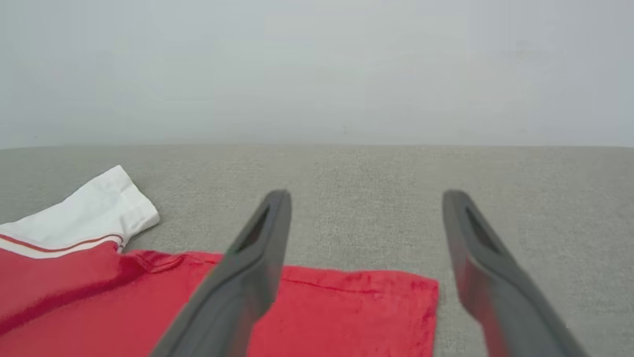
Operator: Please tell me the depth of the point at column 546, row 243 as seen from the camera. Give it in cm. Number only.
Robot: 29.0
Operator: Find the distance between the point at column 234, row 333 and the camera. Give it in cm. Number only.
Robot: 7.2
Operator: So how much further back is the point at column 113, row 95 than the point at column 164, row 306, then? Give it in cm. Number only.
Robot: 43.5
